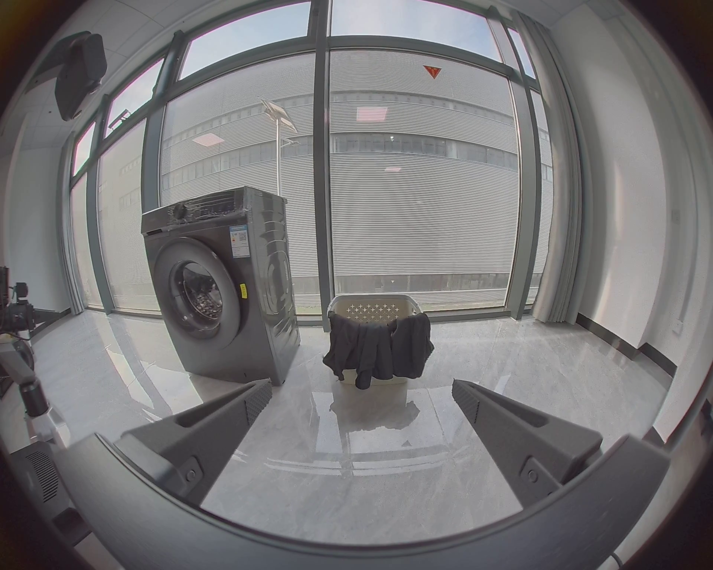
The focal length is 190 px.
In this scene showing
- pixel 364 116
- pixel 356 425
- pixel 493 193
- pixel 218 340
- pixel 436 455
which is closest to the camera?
pixel 436 455

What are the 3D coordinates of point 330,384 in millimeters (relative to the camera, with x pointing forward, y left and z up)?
(821, 121, -453)

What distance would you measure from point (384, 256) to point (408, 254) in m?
0.167

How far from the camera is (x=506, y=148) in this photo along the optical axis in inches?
39.65

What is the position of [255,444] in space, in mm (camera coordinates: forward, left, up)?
(509, 354, -561)

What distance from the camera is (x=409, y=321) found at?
686 millimetres

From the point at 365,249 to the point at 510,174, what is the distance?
48.83 inches

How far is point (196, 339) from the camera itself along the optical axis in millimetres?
701

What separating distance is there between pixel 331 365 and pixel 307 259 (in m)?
0.755

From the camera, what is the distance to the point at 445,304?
138.3 cm

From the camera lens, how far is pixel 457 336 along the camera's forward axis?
114.0 cm

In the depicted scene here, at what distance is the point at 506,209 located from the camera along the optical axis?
45.62 inches

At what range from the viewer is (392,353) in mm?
688

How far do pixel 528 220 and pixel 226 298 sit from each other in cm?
184.5

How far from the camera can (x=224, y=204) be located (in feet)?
1.742

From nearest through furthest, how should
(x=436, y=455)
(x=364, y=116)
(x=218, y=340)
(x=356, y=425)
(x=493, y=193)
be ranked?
(x=436, y=455) → (x=356, y=425) → (x=218, y=340) → (x=364, y=116) → (x=493, y=193)

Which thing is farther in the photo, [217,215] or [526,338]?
[526,338]

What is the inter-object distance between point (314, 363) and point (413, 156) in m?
1.364

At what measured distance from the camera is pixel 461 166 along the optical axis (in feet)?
3.528

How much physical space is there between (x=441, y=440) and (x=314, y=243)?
1.207 metres

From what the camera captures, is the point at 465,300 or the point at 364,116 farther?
the point at 465,300

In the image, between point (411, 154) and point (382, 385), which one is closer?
point (382, 385)

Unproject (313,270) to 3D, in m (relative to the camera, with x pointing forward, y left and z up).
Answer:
(1.279, 0.287, 0.100)
